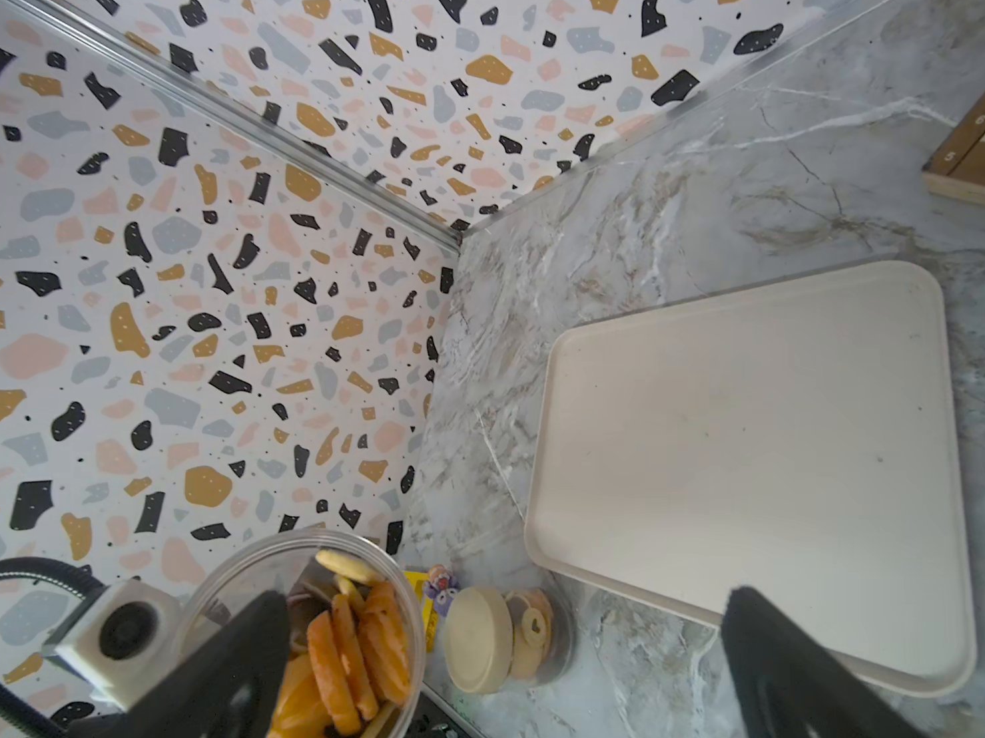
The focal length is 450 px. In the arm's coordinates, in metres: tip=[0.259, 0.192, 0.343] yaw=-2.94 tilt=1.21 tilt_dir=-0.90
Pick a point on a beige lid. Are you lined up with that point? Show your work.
Beige lid: at (505, 639)
Spot straight below the gripper: (912, 632)
Offset right in the image ≈ -0.272 m
Offset up in the image ≈ -0.007 m
Image right, in the arm's axes = (cos(yaw), sin(yaw)) = (cos(-2.94), sin(-2.94)) = (-0.980, -0.200)
Image up, in the arm's axes = (-sin(yaw), cos(yaw)) = (0.200, -0.980)
Move = offset right · image right + offset up · image up = -0.272 · (-0.980, -0.200) + (-0.007) · (0.200, -0.980) = (0.265, 0.061) m
Goal = tip + move = (0.259, 0.192) + (0.265, 0.061) = (0.524, 0.253) m
Distance to move = √(0.265² + 0.061²) = 0.272 m
Lined up (within 0.02 m)? 0.272 ≥ 0.02, so no
